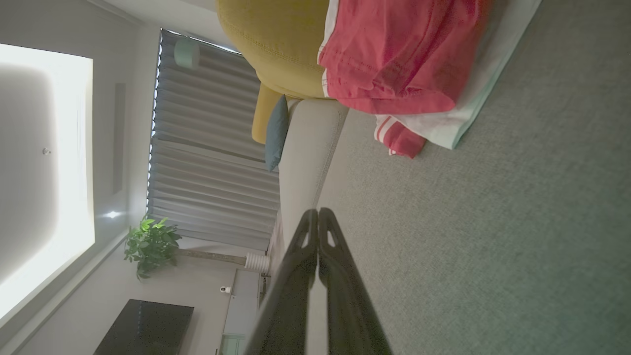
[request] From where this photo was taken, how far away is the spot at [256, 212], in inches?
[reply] Roughly 165.5in from the viewpoint.
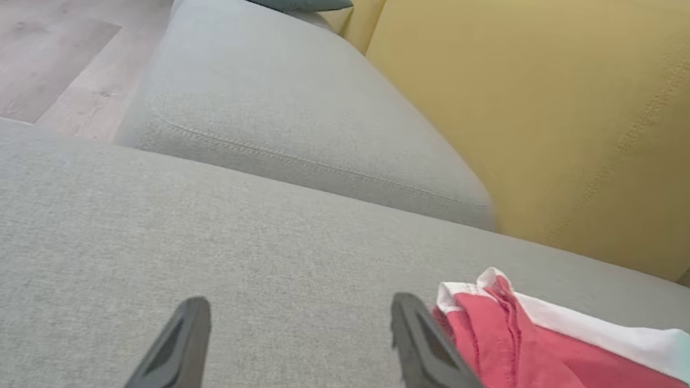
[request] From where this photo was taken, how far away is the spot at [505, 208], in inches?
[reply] Roughly 31.1in from the viewpoint.
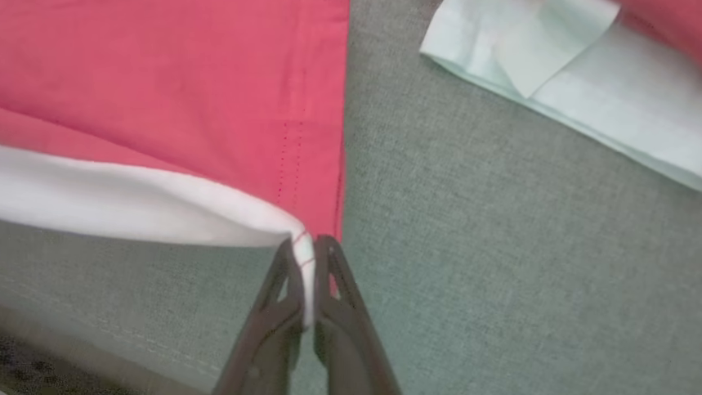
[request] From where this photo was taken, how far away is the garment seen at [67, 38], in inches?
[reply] Roughly 6.5in from the viewpoint.
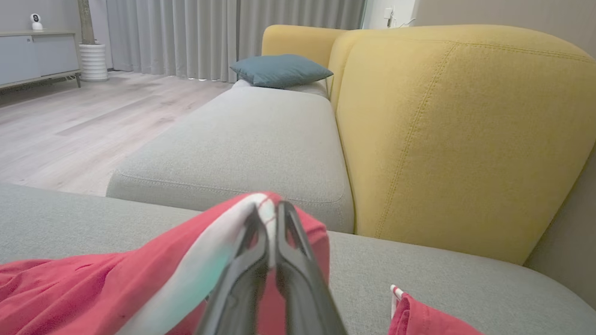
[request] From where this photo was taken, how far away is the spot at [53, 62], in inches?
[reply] Roughly 93.1in from the viewpoint.
